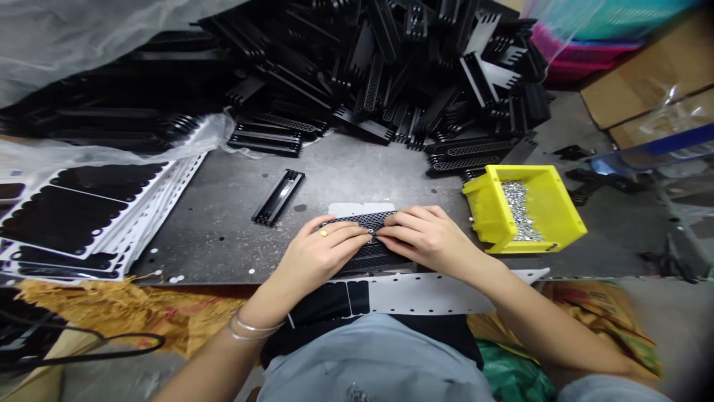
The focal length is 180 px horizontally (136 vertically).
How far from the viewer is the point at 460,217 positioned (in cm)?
32.8

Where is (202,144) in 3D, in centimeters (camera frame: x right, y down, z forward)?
(-22.3, -11.4, 26.7)

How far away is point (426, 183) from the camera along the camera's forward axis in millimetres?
351

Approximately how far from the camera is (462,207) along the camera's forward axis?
1.107 ft

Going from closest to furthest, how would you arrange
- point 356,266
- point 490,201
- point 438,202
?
point 356,266 → point 490,201 → point 438,202

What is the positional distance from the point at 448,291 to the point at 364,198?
25.3 centimetres

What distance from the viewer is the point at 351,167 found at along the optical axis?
352mm

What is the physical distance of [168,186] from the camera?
0.974 feet

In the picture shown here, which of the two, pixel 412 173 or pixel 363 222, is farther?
pixel 412 173

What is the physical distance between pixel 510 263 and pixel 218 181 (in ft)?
1.825

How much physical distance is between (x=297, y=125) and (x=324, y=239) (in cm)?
28.8

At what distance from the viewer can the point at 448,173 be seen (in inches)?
14.21

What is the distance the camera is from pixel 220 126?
303 millimetres

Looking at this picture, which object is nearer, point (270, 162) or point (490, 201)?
point (490, 201)

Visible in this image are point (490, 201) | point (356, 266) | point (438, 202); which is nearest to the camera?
point (356, 266)

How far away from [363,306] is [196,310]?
303 millimetres

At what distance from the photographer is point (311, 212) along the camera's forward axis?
0.315 metres

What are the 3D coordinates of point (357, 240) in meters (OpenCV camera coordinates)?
(0.009, 0.065, 0.228)

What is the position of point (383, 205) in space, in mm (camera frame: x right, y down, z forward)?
(62, 7, 328)

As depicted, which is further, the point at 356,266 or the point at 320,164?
the point at 320,164

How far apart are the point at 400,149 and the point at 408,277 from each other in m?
0.319

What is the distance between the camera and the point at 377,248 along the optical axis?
264 mm

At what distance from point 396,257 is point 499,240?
0.519ft
